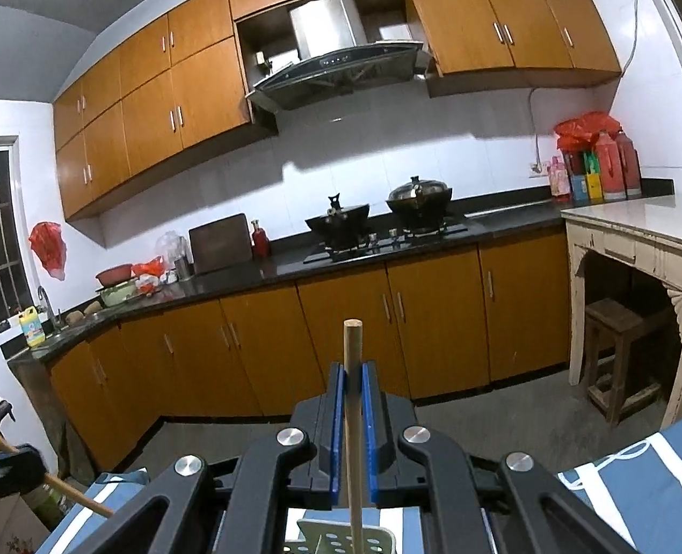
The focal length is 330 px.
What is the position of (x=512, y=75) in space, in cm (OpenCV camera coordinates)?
(87.2, -105.7, 131.8)

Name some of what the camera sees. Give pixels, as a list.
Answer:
- wooden chopstick (353, 423)

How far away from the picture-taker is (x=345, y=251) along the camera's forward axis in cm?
147.6

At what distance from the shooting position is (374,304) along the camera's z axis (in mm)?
1372

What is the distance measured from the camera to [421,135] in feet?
5.606

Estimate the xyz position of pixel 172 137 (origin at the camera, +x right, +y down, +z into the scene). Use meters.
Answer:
(-0.921, -0.766, 1.526)

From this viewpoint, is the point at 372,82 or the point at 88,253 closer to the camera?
the point at 372,82

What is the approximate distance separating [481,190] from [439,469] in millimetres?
1916

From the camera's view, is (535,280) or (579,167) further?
(579,167)

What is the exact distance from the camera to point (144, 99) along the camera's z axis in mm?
1486

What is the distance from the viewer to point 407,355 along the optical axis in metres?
1.420

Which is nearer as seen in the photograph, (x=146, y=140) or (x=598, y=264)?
(x=598, y=264)

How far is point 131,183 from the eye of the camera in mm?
1728

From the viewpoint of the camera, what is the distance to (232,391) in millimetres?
1613

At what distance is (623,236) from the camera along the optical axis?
721mm

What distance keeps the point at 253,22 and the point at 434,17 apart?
953mm

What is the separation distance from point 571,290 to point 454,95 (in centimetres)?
123.7

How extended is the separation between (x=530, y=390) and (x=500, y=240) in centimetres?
73.3
